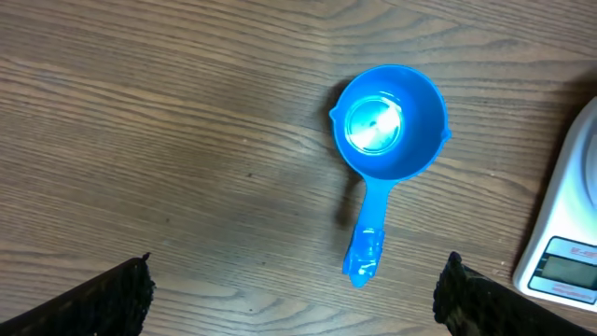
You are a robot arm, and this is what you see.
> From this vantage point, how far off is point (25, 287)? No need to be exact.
28 centimeters
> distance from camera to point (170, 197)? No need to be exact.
27 centimeters
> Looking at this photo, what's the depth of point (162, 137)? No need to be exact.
27 centimeters
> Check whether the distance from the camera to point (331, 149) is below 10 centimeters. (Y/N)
N
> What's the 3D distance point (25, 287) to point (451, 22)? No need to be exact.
46 centimeters
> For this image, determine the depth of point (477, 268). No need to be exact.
29 centimeters
